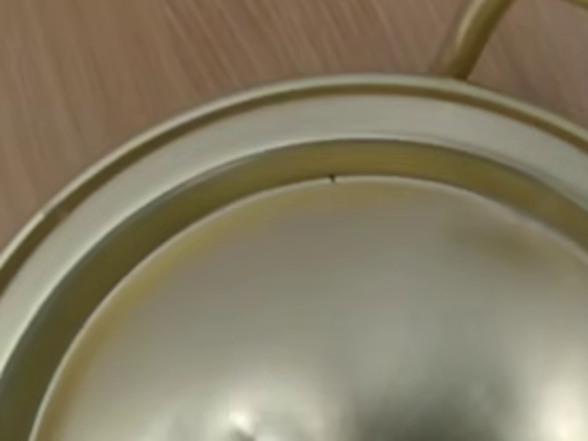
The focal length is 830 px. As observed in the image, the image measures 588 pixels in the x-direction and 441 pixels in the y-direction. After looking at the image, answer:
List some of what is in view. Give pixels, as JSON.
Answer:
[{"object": "lid", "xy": [423, 297]}]

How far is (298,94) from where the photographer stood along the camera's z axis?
16.6cm

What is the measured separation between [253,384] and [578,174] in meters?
0.076

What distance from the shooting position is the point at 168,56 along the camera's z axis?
0.805 ft

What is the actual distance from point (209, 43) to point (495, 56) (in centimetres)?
8.1

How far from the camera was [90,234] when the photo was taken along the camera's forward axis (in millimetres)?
171

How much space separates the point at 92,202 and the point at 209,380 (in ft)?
0.139

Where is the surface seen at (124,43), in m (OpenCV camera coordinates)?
(-0.048, -0.050, 0.249)

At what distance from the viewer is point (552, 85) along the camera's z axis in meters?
0.221

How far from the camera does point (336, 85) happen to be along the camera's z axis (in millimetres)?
166

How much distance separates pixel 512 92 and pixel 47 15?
136 millimetres

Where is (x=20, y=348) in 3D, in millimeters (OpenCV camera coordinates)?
(-53, 26, 171)

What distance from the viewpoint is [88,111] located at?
9.73 inches

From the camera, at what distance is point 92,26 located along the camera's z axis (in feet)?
0.827

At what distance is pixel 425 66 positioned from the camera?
23.0 centimetres
